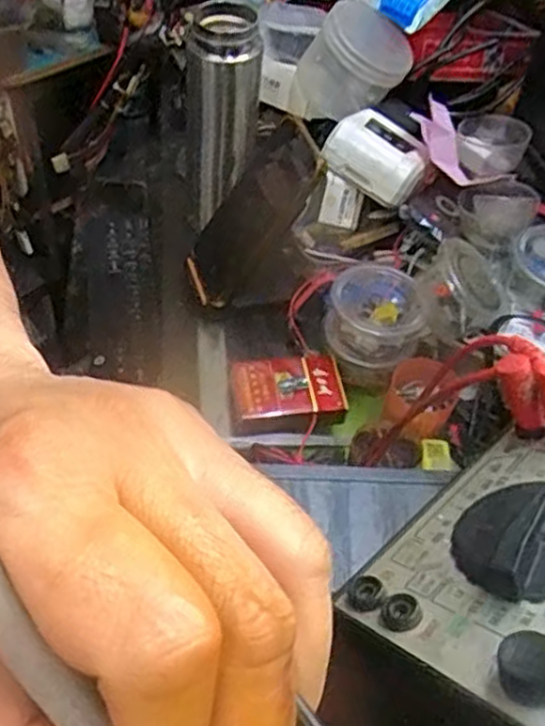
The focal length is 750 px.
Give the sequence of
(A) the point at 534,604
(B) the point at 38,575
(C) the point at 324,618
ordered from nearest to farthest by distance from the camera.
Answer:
(B) the point at 38,575
(C) the point at 324,618
(A) the point at 534,604

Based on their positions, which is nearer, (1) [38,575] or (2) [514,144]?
(1) [38,575]

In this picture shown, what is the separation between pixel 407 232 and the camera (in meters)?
0.66

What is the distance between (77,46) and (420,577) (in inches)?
36.99

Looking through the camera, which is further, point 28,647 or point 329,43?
point 329,43

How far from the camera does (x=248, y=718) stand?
13.4cm

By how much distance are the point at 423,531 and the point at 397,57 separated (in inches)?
20.60

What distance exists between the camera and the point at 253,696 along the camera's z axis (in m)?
0.13

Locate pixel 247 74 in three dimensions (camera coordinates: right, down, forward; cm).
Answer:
(-2.2, -24.6, 63.8)

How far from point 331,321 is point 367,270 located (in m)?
0.07

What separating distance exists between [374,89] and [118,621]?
2.050 ft

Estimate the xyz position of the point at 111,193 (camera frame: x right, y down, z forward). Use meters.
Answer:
(-0.218, -0.228, 0.992)

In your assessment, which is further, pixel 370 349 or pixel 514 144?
pixel 514 144

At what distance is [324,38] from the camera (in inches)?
26.78

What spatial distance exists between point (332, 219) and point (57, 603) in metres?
0.57

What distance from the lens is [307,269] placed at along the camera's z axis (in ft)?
2.29

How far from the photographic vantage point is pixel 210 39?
598 millimetres

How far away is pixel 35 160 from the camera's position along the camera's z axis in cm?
100.2

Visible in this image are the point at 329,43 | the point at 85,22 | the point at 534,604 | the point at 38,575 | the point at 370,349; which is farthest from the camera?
the point at 85,22

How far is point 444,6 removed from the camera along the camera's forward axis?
0.70 m

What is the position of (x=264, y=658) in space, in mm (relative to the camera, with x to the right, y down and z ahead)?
(-2, 53, 134)

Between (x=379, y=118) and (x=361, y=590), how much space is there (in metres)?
0.52

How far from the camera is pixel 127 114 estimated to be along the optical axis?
98.7 centimetres
